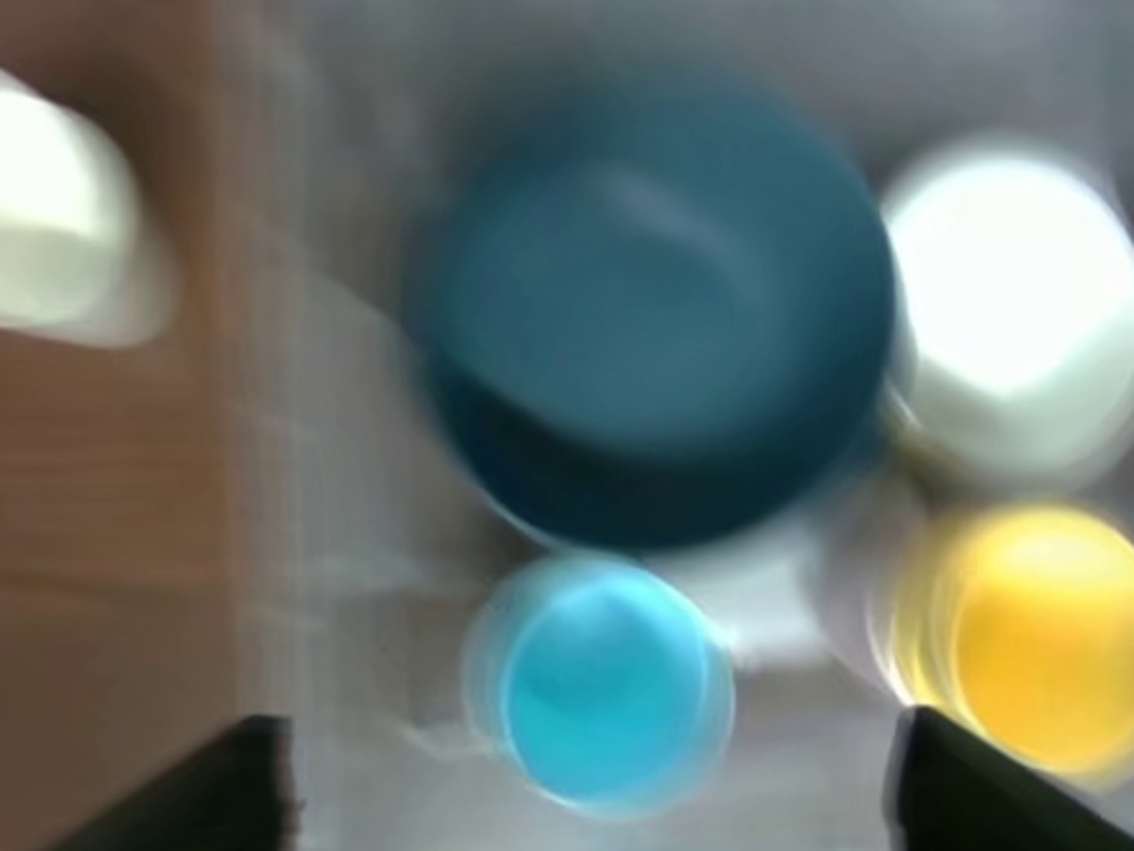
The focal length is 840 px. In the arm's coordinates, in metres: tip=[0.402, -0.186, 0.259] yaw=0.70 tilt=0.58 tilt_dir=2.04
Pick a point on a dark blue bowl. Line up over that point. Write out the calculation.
Dark blue bowl: pixel (654, 286)
Spot straight below the gripper: (476, 605)
Offset right in the picture ~ 0.068 m
Offset up in the picture ~ 0.129 m
Picture right, in the arm's axes = (cos(yaw), sin(yaw)) = (cos(0.70), sin(0.70)) = (0.765, 0.644)
Picture up, in the arm's axes = (-sin(yaw), cos(yaw)) = (-0.644, 0.765)
Move = offset right * picture right + offset up * picture up = 0.068 * (0.765, 0.644) + 0.129 * (-0.644, 0.765) = (-0.031, 0.142) m
New position = tip + move = (0.402, -0.186) + (-0.031, 0.142) = (0.371, -0.044) m
Distance to move = sqrt((-0.031)**2 + 0.142**2) = 0.145 m
Already lined up (within 0.02 m)? 0.145 >= 0.02, so no
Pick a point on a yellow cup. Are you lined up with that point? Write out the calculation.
Yellow cup: pixel (1037, 649)
Spot straight below the gripper: (476, 605)
Offset right in the picture ~ 0.172 m
Offset up in the picture ~ -0.007 m
Picture right, in the arm's axes = (cos(yaw), sin(yaw)) = (cos(0.70), sin(0.70)) = (0.765, 0.644)
Picture up, in the arm's axes = (-sin(yaw), cos(yaw)) = (-0.644, 0.765)
Move = offset right * picture right + offset up * picture up = 0.172 * (0.765, 0.644) + (-0.007) * (-0.644, 0.765) = (0.136, 0.105) m
New position = tip + move = (0.402, -0.186) + (0.136, 0.105) = (0.538, -0.081) m
Distance to move = sqrt(0.136**2 + 0.105**2) = 0.172 m
Lined up (within 0.02 m)? 0.172 >= 0.02, so no
